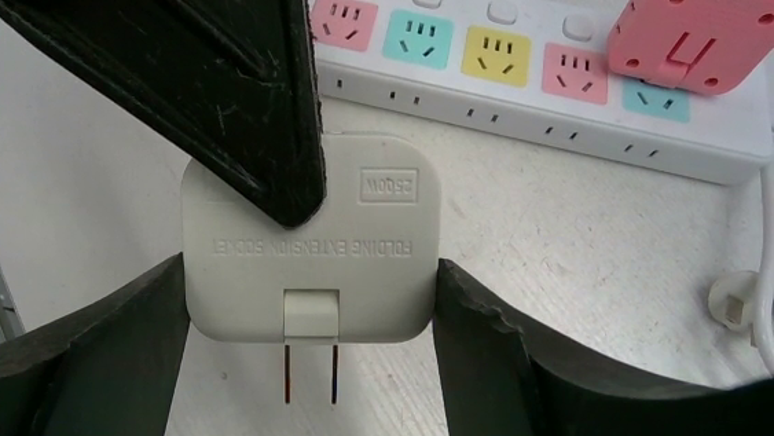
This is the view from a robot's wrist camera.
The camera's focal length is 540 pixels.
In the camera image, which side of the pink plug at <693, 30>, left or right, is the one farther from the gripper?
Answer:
Right.
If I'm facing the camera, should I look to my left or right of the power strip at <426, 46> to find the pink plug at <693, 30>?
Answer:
Left.
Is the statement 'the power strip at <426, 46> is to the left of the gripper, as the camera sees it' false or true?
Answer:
False.
